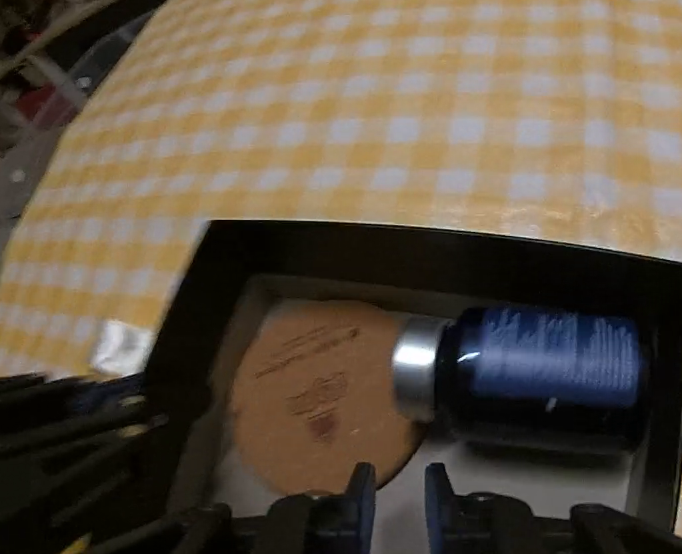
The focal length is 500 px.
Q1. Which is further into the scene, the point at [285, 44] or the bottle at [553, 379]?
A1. point at [285, 44]

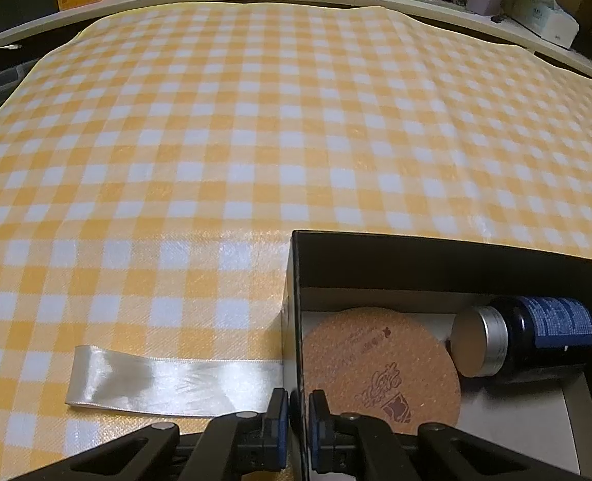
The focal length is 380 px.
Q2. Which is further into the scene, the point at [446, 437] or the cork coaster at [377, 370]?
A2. cork coaster at [377, 370]

